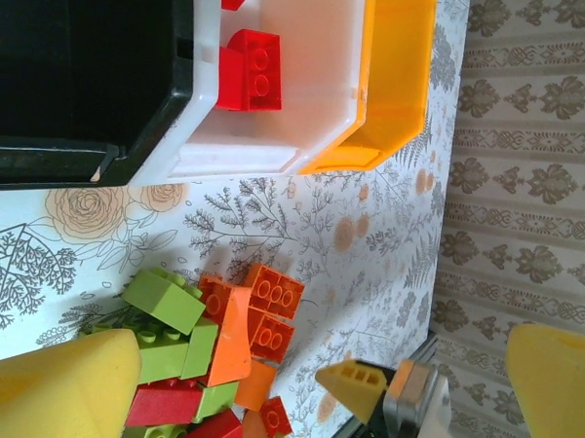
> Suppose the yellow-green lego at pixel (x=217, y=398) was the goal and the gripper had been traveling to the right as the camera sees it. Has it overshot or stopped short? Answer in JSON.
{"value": "overshot"}
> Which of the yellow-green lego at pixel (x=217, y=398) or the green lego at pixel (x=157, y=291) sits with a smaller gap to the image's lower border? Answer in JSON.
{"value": "the yellow-green lego"}
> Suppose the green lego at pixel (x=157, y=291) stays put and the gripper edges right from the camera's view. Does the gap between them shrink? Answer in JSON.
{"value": "no"}
